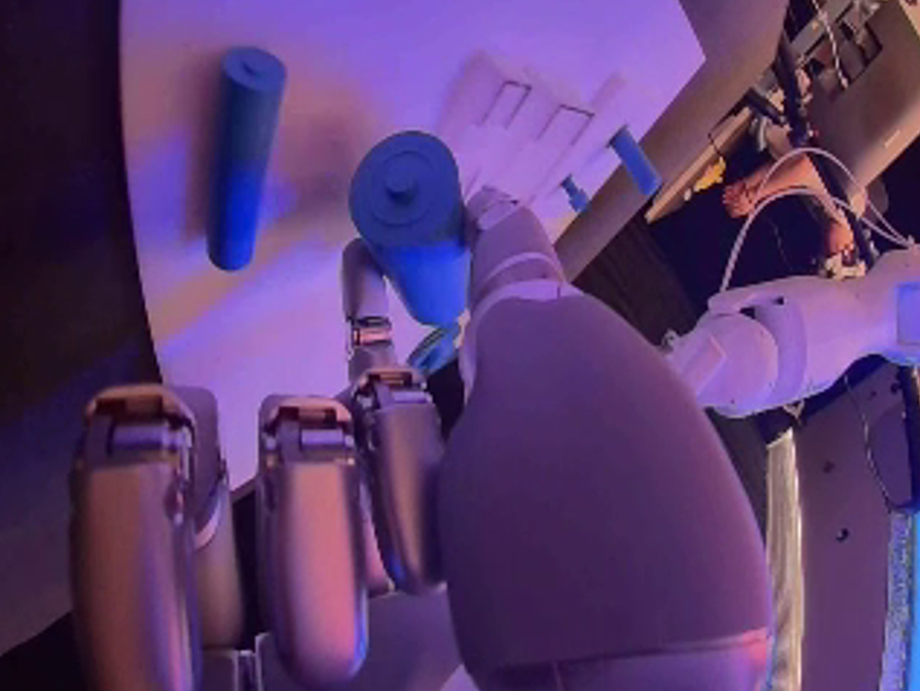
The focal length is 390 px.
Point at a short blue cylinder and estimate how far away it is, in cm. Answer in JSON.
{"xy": [253, 82], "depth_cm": 6.5}
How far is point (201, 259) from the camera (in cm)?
10.6
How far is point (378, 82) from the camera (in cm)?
10.3
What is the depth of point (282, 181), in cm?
10.8
